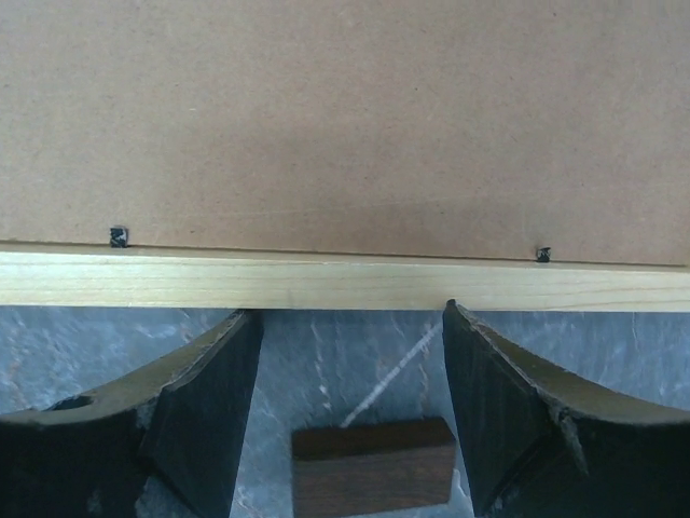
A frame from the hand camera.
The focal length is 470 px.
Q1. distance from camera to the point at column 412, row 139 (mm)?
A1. Roughly 136 mm

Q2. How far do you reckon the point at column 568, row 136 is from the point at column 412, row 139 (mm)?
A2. Roughly 51 mm

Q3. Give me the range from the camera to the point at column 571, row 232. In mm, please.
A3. Roughly 155 mm

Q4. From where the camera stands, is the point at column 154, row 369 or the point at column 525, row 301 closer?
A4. The point at column 154, row 369

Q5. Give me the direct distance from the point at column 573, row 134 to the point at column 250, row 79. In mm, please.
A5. Roughly 99 mm

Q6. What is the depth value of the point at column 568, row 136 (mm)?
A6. Roughly 144 mm

